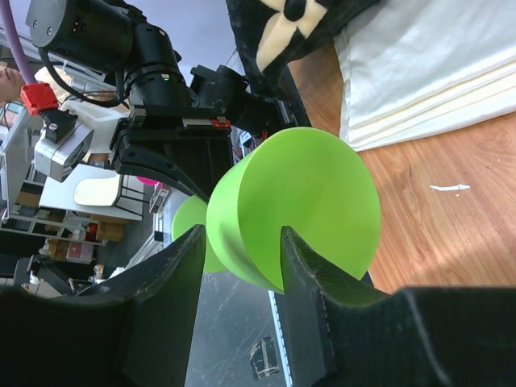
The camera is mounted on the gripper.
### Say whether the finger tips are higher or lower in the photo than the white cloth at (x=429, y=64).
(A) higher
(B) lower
B

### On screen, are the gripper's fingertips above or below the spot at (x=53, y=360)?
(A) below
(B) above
B

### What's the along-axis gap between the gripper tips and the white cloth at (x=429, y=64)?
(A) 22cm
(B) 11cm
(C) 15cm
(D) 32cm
A

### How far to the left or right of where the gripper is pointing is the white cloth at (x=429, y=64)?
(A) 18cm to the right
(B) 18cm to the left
A

